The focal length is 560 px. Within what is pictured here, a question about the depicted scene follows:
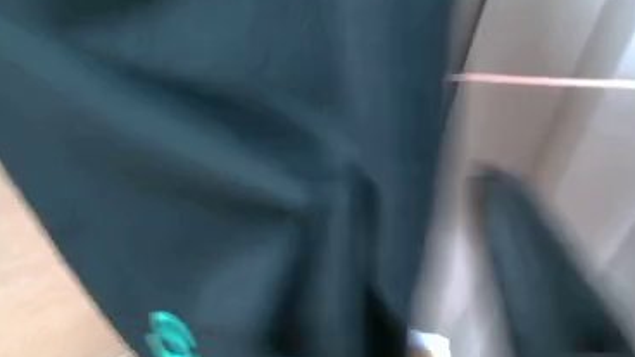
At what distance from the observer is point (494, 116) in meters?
0.826

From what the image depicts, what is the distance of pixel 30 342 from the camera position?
1.211 m

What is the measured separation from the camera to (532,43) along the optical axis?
2.359ft

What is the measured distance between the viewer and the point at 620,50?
0.593 meters

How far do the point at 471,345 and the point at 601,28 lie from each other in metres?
0.723

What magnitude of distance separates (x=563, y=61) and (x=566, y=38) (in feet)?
0.102

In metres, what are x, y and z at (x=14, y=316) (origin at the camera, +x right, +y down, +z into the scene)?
(-0.647, 0.298, 1.243)

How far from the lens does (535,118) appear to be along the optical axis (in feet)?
2.572

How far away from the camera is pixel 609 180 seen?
69.7 centimetres

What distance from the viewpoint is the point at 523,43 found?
0.728m

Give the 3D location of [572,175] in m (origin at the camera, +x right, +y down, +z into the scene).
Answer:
(0.343, -0.005, 0.719)

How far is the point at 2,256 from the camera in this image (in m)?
1.337

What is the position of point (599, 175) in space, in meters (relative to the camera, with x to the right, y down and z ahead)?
(0.372, -0.005, 0.699)

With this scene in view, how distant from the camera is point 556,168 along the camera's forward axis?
746 mm
